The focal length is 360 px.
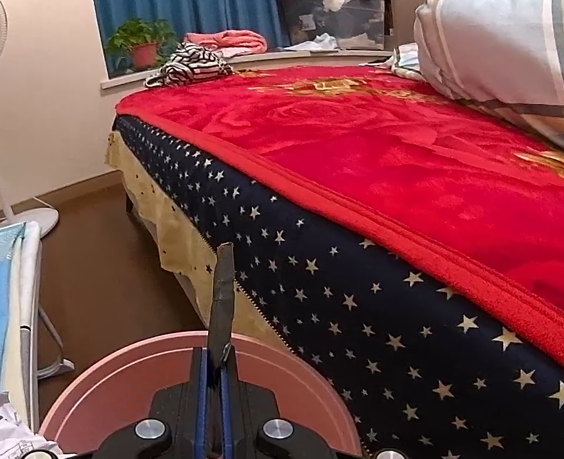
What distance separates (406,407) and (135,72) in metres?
1.896

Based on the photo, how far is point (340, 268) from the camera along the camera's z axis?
0.742 ft

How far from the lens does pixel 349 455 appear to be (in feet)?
0.231

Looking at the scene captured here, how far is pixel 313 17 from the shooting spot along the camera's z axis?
209.8 centimetres

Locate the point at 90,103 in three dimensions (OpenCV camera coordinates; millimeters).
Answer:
(-819, -587, 1389)

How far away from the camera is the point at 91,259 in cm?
108.4

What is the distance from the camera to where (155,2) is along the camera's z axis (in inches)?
72.82

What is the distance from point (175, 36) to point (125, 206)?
106.4 cm

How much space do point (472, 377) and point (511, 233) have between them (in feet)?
0.284

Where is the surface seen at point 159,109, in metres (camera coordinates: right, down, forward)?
(-0.233, -0.244, 0.667)

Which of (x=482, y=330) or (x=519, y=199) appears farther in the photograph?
(x=519, y=199)

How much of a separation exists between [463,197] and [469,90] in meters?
0.413

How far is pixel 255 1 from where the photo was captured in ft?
7.097

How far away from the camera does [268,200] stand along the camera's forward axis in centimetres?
29.4

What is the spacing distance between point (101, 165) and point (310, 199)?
1.549 meters

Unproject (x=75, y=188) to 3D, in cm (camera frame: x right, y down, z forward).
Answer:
(-94.2, -21.1, 148.4)

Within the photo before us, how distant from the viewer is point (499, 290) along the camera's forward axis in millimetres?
153

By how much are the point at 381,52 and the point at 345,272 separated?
2332 mm

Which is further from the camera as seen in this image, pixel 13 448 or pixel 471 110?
pixel 471 110

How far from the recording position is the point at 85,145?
4.733ft

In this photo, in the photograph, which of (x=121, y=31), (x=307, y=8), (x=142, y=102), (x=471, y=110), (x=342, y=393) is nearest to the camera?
(x=342, y=393)

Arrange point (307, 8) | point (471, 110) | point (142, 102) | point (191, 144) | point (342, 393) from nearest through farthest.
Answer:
point (342, 393), point (191, 144), point (471, 110), point (142, 102), point (307, 8)

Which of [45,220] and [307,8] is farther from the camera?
[307,8]
